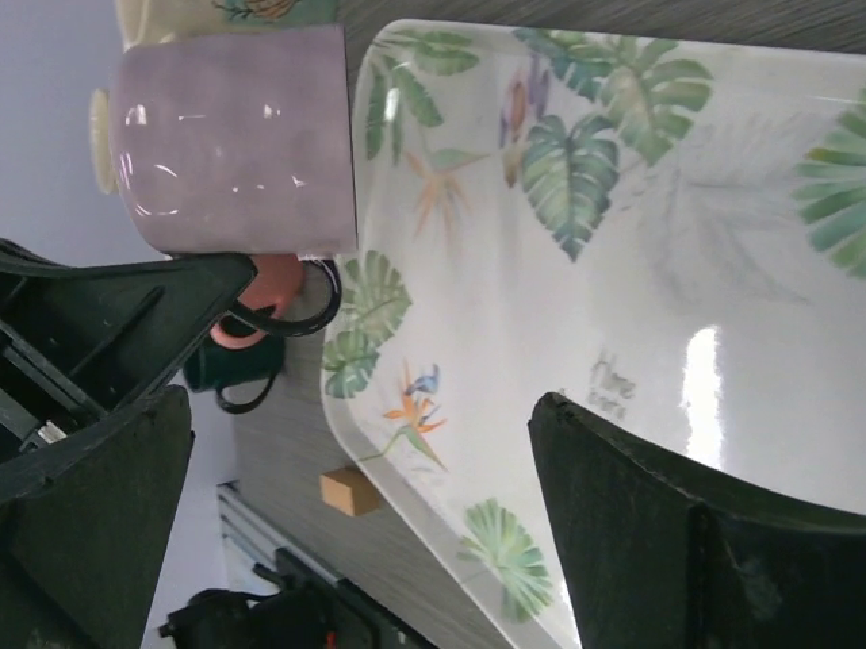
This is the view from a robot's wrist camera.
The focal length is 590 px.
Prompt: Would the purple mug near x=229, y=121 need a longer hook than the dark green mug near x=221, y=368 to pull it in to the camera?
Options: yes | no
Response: no

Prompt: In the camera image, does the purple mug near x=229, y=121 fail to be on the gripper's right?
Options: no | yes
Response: yes

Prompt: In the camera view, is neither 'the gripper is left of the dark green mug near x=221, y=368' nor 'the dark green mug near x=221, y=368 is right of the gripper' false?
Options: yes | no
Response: no

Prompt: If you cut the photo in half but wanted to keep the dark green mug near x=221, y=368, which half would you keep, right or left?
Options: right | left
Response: left

